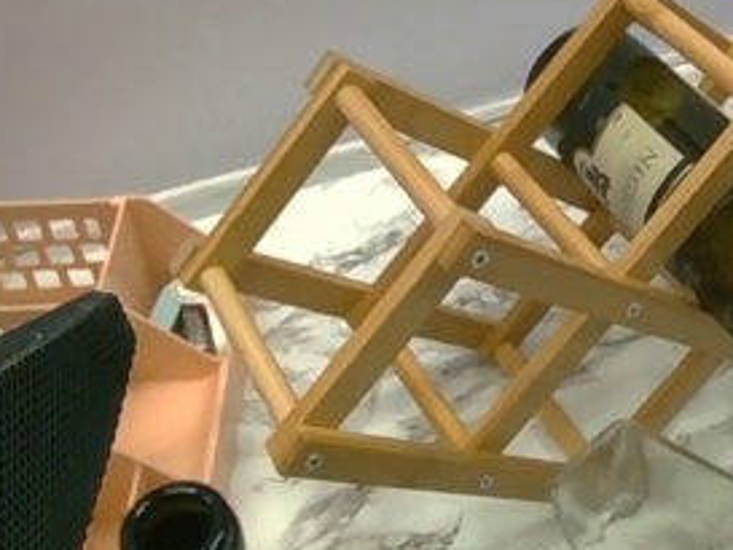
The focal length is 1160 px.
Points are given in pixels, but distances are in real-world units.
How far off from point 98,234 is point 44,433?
589 mm

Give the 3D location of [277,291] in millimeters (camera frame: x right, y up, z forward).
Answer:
(-40, -7, 570)

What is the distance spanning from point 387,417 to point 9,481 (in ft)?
1.815

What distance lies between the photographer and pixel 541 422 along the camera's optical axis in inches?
25.51

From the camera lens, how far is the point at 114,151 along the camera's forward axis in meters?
0.786

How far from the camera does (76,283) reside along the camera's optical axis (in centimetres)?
72.3

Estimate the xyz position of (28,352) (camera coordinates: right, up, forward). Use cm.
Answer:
(-3.3, -0.7, 12.3)

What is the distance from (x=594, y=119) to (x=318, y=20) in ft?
0.864

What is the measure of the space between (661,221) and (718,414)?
7.91 inches

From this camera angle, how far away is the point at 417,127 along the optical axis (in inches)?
21.43

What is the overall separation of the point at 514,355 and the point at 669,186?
0.576 ft

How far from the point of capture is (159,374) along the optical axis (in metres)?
0.661

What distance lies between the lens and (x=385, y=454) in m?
0.481

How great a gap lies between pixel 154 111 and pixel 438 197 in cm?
37.5

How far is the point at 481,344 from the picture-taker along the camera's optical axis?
0.666 m

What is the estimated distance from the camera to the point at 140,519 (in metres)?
0.294

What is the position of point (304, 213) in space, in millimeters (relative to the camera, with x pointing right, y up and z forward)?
(-39, 42, 791)

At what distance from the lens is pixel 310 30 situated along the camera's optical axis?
0.769 meters
